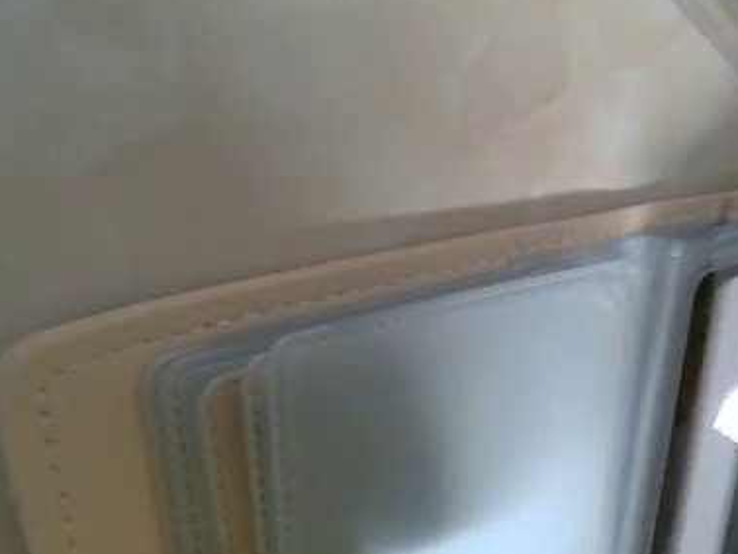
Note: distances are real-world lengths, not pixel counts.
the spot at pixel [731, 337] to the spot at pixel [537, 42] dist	0.054 meters
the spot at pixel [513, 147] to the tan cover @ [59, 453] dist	0.062 meters
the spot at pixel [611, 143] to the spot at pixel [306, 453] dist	0.058 meters
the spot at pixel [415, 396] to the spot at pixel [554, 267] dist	0.026 meters
